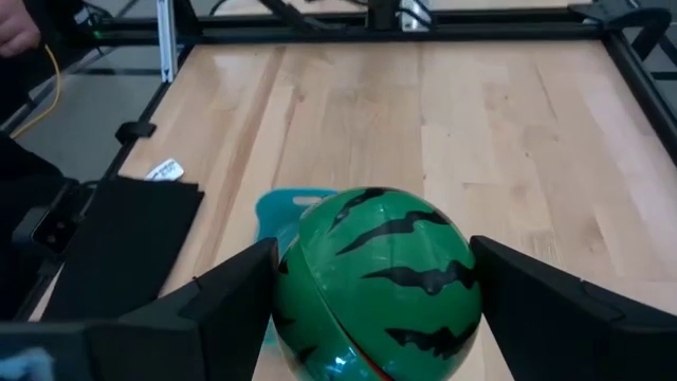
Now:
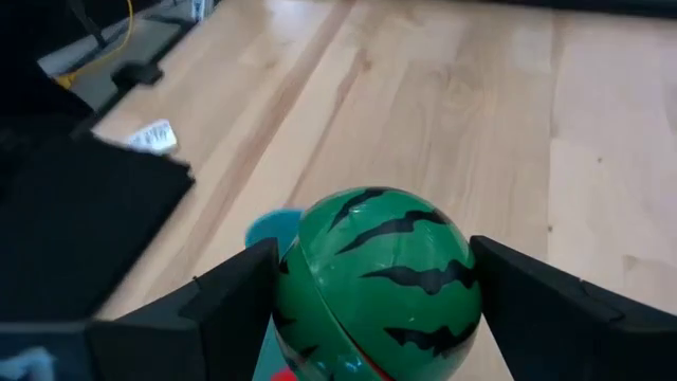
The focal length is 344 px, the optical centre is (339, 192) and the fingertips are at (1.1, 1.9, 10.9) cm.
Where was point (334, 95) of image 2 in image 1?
[283, 122]
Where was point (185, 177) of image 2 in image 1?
[197, 192]
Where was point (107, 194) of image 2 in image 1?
[148, 211]
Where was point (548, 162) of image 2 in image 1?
[420, 140]
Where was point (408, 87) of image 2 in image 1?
[331, 108]
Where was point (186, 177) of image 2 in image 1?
[197, 192]
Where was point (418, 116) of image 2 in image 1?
[340, 127]
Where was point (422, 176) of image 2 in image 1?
[348, 163]
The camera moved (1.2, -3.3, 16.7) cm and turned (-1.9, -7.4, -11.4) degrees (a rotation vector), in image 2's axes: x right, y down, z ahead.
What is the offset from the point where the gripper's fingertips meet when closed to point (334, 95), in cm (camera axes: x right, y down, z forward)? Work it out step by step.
Match in image 1: (283, 122)
Lens distortion: small, but the shift is too small to rely on once the turn is undone
Depth by eye ~ 34.1 cm
Right of the camera = (x - centre x) * depth / focal length = (334 - 339) * 34.1 / 344 = -0.5 cm
Down from the camera = (y - centre y) * depth / focal length = (95 - 192) * 34.1 / 344 = -9.6 cm
From the fingertips = (right, down, depth) - fingertips = (-0.5, -9.6, 34.1) - (1.1, 1.9, 10.9) = (-1.6, -11.5, 23.2) cm
Is that point where the fingertips would close? no
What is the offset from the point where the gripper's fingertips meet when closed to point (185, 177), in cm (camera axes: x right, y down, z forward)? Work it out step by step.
Match in image 1: (197, 192)
Lens distortion: small
Corrected for the turn = (197, 192) rotated by (1.9, 7.4, 11.4) degrees = (250, 158)
Parallax in x = 250 - 185 = 65 px
Pixels from centre = 250 - 339 = -89 px
Depth = (focal length * move right - pixels from centre * move ahead) / parallax = (344 * 1.2 - (-89) * 16.7) / 65 = (412.8 - (-1486.3)) / 65 = 1899.1 / 65 = 29.2 cm
Right of the camera = (x - centre x) * depth / focal length = (185 - 339) * 29.2 / 344 = -13.1 cm
Down from the camera = (y - centre y) * depth / focal length = (177 - 192) * 29.2 / 344 = -1.3 cm
From the fingertips = (right, down, depth) - fingertips = (-13.1, -1.3, 29.2) - (1.1, 1.9, 10.9) = (-14.2, -3.2, 18.3) cm
Is that point where the fingertips would close? no
